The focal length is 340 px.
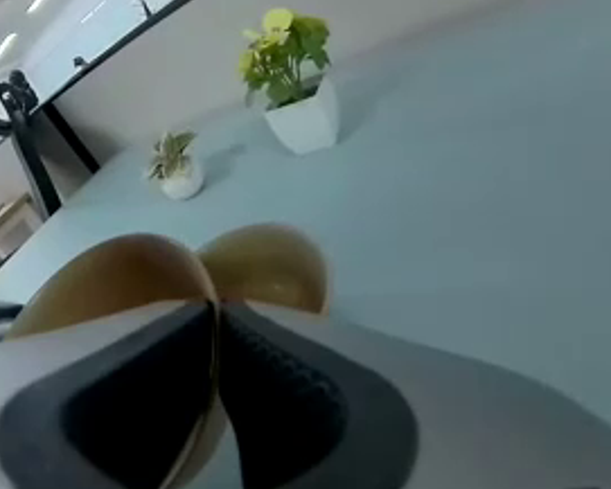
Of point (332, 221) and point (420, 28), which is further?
point (420, 28)

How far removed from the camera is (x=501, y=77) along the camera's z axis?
31.6 centimetres

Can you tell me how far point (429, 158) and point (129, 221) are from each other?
1.323 ft

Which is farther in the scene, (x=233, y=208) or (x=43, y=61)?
(x=43, y=61)

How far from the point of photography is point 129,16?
151.52 inches

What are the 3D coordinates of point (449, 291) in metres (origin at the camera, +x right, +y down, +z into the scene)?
(0.084, 0.030, 0.207)

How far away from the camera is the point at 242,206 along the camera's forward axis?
364 millimetres

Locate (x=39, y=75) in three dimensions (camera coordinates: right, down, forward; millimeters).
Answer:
(-4360, -2554, 3955)

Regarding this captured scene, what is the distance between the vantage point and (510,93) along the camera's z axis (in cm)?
29.4

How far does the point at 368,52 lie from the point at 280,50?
308 mm

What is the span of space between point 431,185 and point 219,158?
12.49 inches

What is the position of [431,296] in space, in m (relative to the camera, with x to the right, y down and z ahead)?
(0.075, 0.032, 0.211)

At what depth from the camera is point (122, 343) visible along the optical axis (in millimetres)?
80

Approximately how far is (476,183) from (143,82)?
0.731 metres

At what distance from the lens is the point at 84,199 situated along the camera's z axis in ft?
2.110

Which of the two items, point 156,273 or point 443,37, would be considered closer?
point 156,273

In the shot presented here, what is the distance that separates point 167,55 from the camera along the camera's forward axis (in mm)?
601

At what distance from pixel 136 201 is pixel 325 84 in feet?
1.169

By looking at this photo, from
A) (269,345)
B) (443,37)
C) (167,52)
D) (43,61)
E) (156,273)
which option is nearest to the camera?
(269,345)

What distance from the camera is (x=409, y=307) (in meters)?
0.212

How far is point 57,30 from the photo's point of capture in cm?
375.1

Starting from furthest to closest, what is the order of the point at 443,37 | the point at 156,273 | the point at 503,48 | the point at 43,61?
1. the point at 43,61
2. the point at 443,37
3. the point at 503,48
4. the point at 156,273

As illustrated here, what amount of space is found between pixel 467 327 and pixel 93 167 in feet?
3.564
